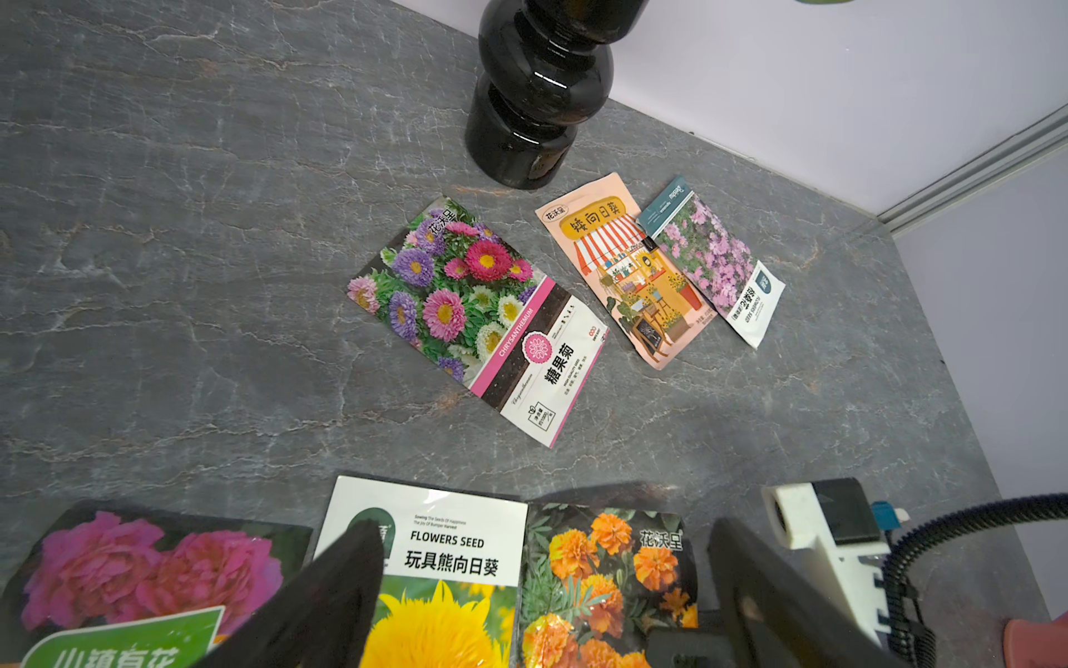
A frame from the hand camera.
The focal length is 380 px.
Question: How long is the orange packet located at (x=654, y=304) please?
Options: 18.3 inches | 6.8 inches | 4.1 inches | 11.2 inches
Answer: 6.8 inches

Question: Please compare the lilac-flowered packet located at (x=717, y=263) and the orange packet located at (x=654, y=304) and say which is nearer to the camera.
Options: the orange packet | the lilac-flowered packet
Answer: the orange packet

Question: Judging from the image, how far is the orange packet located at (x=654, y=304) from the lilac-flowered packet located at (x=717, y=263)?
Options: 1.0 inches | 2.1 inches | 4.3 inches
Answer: 4.3 inches

